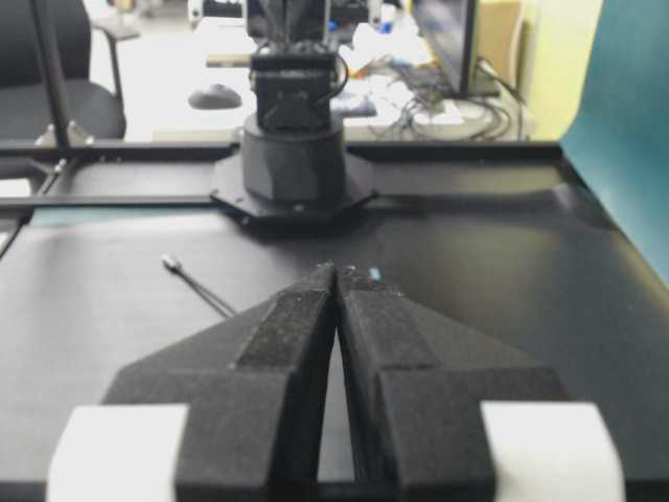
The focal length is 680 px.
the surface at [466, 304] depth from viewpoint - 50 centimeters
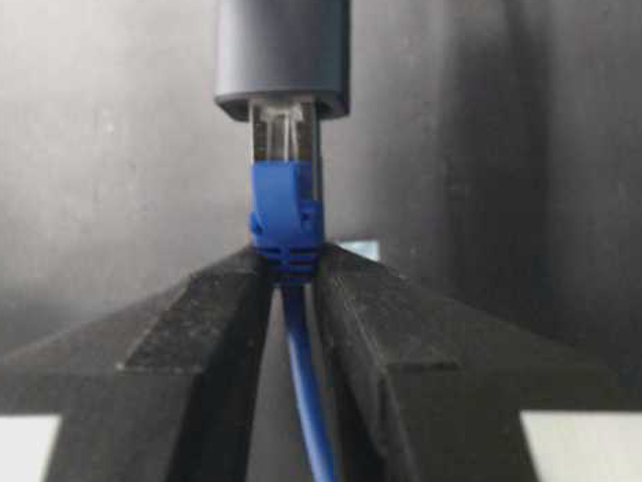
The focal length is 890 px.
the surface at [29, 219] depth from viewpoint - 24 centimeters
